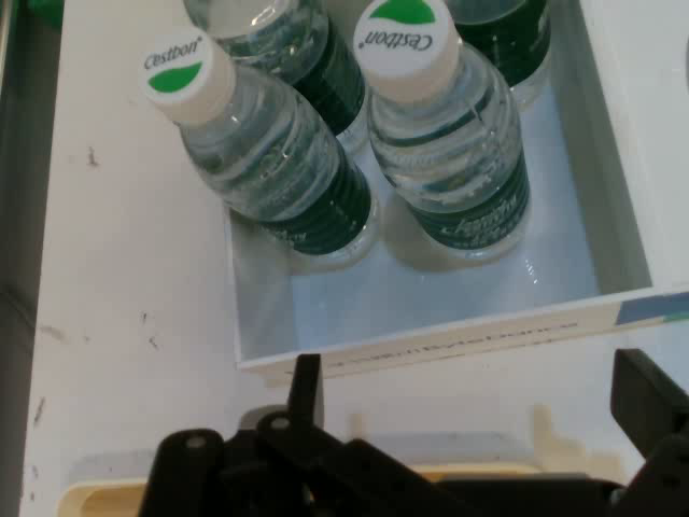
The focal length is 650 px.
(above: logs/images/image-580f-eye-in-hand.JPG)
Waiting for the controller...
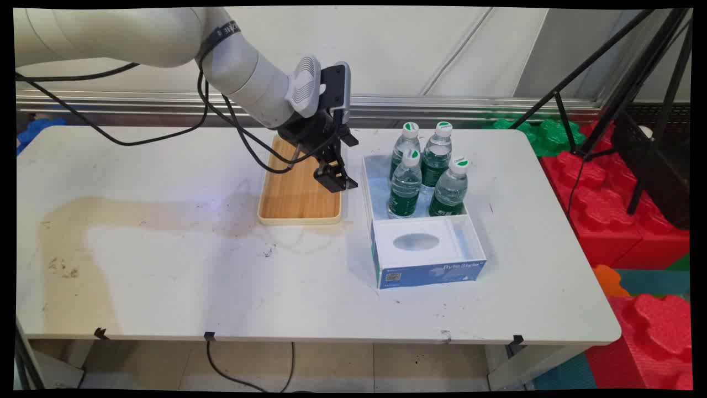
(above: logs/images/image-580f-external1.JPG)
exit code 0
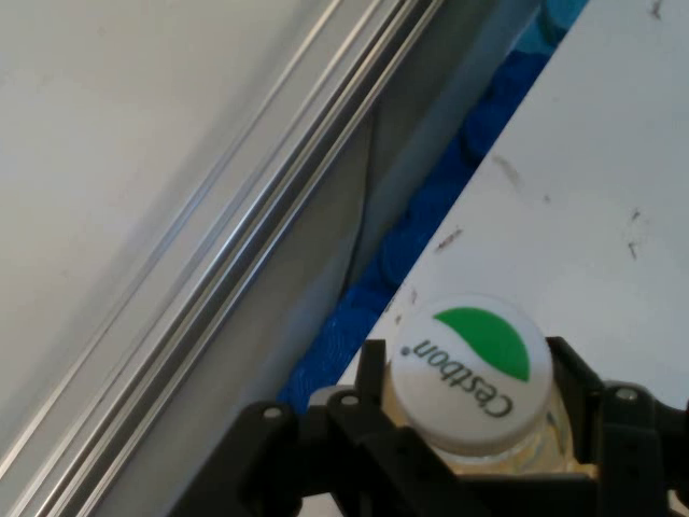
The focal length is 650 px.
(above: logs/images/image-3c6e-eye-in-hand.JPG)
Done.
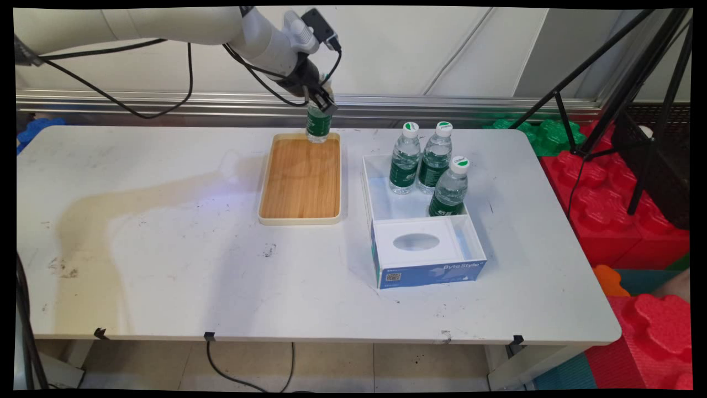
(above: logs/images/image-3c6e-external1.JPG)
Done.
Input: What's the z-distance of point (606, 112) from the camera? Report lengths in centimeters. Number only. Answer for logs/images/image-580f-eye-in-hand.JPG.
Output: 29.5
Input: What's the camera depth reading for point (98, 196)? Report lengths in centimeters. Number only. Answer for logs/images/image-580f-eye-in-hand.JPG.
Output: 48.1
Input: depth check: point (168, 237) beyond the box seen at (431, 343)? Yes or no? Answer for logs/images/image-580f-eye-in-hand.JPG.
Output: Yes.
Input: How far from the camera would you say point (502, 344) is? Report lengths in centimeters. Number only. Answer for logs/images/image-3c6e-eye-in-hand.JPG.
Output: 15.3
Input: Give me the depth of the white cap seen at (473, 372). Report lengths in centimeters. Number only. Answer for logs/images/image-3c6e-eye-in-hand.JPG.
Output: 14.9
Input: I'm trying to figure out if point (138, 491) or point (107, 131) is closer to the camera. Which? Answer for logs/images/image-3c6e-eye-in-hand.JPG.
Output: point (107, 131)
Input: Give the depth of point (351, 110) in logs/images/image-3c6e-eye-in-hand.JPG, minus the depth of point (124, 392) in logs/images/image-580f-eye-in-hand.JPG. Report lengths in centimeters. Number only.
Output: 8.3
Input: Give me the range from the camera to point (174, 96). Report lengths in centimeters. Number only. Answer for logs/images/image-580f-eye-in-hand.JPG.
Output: 22.8
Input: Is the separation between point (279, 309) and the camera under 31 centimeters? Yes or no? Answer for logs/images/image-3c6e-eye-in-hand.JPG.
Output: No.
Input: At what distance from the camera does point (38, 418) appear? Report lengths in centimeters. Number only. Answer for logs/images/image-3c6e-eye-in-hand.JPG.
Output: 47.6
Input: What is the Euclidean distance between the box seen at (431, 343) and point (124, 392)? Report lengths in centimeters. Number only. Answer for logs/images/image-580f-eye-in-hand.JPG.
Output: 22.5
